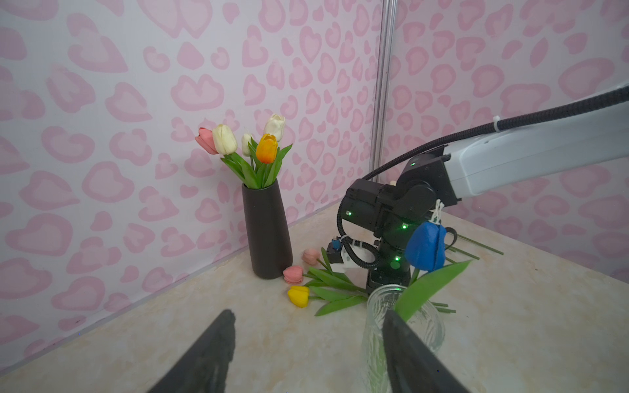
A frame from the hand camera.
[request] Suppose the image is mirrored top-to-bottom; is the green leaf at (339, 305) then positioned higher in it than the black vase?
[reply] yes
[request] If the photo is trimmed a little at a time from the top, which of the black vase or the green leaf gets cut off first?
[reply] the black vase
